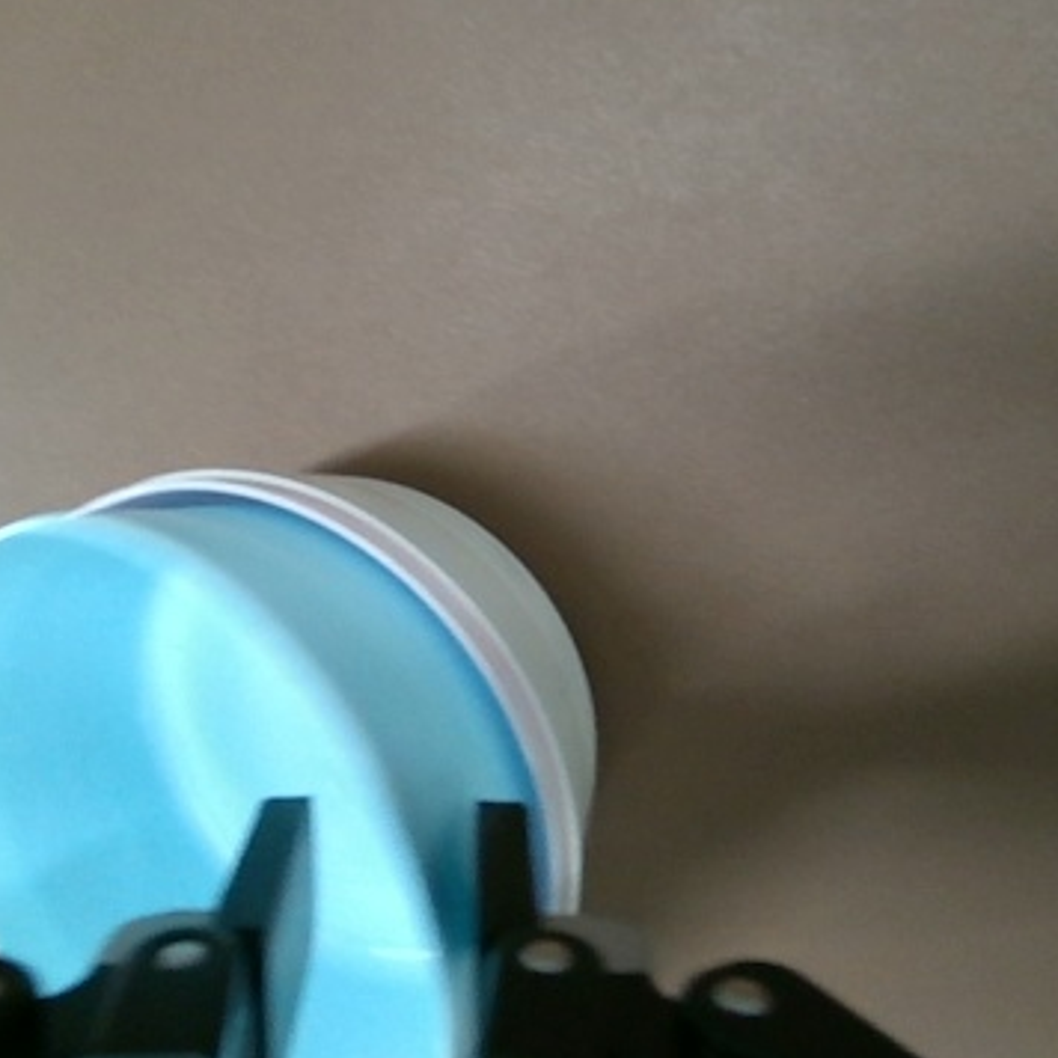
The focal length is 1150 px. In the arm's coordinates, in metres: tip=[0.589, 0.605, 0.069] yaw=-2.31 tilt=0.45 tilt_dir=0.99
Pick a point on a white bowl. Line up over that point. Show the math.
White bowl: at (539, 628)
Spot straight below the gripper: (558, 702)
Offset right in the picture ≈ 0.004 m
Offset up in the picture ≈ 0.021 m
Picture right, in the arm's axes = (cos(yaw), sin(yaw)) = (cos(-2.31), sin(-2.31)) = (-0.674, -0.739)
Picture up, in the arm's axes = (-sin(yaw), cos(yaw)) = (0.739, -0.674)
Move = offset right · picture right + offset up · picture up = 0.004 · (-0.674, -0.739) + 0.021 · (0.739, -0.674) = (0.013, -0.017) m
New position = tip + move = (0.589, 0.605) + (0.013, -0.017) = (0.602, 0.588) m
Length of the move = √(0.013² + (-0.017)²) = 0.021 m
Lined up before moving (within 0.02 m)? 0.021 ≥ 0.02, so no
